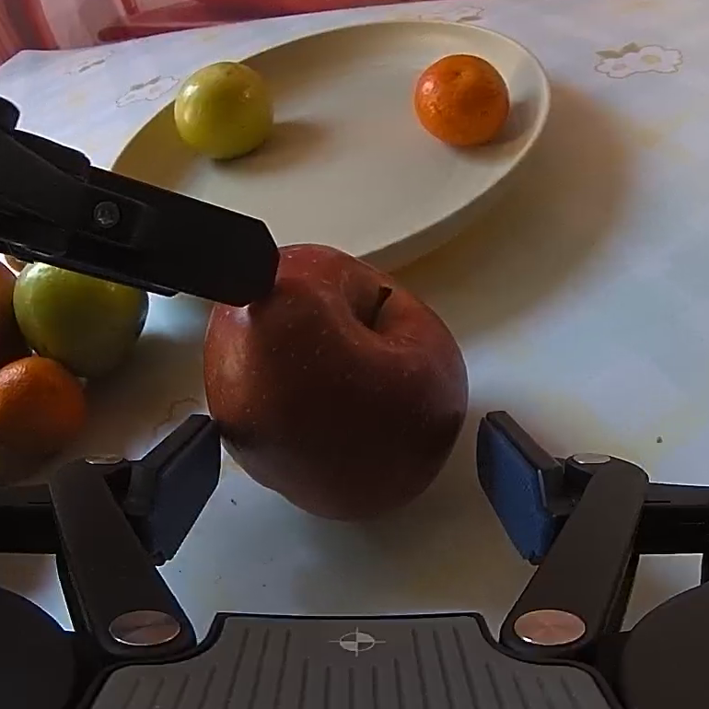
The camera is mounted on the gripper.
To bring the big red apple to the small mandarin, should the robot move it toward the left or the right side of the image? right
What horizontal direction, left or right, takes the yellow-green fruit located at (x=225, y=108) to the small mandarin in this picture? right
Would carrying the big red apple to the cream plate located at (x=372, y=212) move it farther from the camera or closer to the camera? farther
